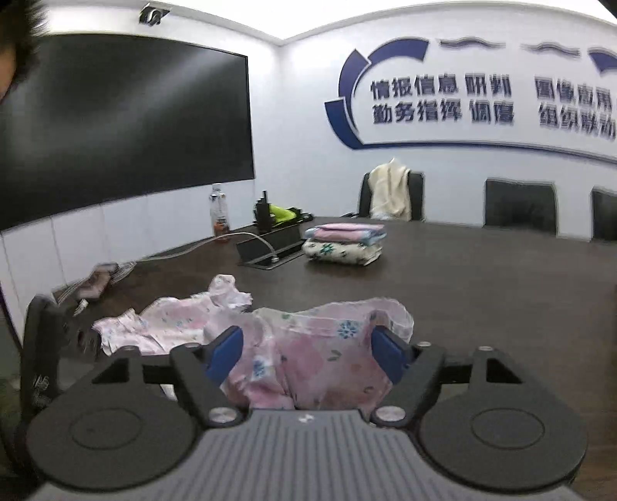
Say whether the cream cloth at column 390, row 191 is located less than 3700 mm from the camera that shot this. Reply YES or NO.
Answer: YES
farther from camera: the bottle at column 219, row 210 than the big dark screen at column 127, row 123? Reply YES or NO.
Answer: NO
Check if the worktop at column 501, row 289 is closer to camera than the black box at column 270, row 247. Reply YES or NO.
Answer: YES
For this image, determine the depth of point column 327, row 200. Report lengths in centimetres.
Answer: 313 cm
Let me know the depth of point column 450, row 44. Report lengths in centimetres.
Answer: 187 cm
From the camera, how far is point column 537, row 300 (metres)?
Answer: 0.39 m
